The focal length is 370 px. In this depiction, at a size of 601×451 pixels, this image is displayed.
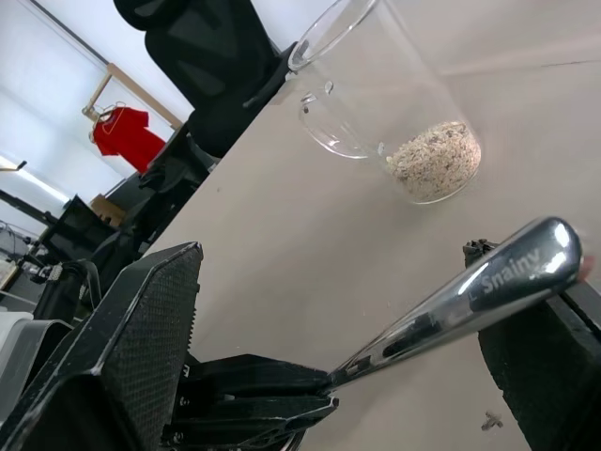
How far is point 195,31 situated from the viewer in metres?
0.997

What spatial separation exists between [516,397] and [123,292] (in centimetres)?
8.0

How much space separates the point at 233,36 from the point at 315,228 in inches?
33.33

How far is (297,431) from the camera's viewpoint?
0.130 meters

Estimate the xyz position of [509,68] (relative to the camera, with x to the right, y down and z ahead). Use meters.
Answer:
(0.147, -0.107, 0.252)

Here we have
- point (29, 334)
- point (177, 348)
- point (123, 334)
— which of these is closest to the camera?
point (123, 334)

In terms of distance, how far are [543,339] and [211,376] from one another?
11.2 cm

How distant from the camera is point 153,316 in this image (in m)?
0.068

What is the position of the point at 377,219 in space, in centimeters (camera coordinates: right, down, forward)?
(5.6, -0.3, 25.5)

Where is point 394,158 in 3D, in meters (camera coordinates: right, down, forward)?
(0.061, -0.041, 0.229)

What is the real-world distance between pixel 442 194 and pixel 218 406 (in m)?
0.172

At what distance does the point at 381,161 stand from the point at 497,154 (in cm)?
6.6

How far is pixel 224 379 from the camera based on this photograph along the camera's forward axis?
137 millimetres

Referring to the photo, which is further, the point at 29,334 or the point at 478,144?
the point at 478,144

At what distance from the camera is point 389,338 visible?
0.074m

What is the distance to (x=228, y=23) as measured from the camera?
94.6cm

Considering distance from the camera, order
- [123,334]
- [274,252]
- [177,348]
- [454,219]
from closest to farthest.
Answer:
1. [123,334]
2. [177,348]
3. [454,219]
4. [274,252]

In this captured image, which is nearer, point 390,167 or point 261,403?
point 261,403

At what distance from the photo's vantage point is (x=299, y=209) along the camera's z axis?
1.099ft

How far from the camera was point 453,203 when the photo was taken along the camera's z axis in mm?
217

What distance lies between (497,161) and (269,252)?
0.633 ft

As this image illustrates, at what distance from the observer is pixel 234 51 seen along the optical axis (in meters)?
0.985

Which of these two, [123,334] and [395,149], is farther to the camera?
[395,149]
